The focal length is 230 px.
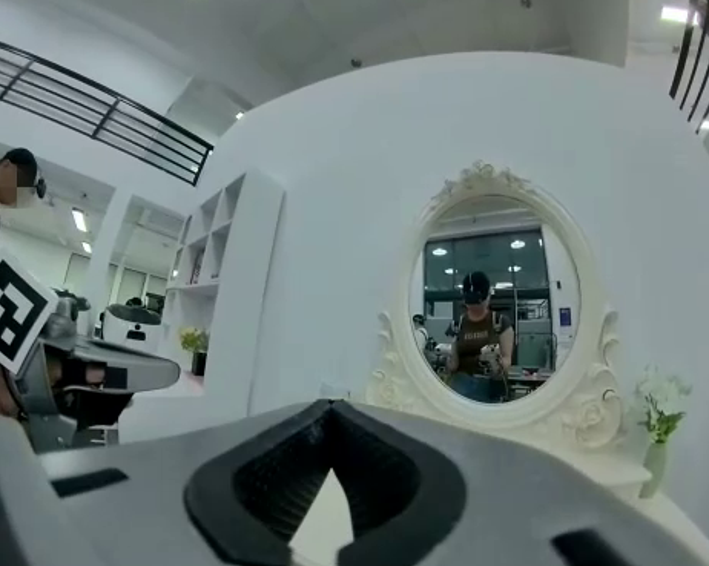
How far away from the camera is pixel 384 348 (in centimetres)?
67.2

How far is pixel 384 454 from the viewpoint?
70mm

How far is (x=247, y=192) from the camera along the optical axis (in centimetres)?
107.8

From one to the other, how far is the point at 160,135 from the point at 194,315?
3.003 meters

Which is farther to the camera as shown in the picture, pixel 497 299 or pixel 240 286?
pixel 240 286

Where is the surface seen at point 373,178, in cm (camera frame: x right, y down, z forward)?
(8.3, -43.0, 91.0)

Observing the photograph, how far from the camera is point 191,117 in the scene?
3042mm

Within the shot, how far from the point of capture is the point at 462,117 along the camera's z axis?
0.744 meters

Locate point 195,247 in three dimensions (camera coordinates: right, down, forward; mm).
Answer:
(-1109, -254, 1395)

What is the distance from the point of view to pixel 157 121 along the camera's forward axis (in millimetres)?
2223

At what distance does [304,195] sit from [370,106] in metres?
0.601

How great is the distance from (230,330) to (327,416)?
102.7cm

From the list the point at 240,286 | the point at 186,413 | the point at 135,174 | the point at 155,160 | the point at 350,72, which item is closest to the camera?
the point at 186,413

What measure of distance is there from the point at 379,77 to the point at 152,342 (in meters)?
2.625

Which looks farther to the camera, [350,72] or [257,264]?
[350,72]

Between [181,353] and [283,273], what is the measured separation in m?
0.882

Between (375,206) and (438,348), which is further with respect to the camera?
(375,206)

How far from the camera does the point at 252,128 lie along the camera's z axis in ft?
6.846

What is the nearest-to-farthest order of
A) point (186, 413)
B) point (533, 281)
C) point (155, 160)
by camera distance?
point (533, 281), point (186, 413), point (155, 160)

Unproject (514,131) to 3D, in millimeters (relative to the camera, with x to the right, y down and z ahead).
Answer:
(549, -508, 622)

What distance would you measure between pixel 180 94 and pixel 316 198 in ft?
13.729

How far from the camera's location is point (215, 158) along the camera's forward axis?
2.633 metres

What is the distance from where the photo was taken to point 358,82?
121.1cm
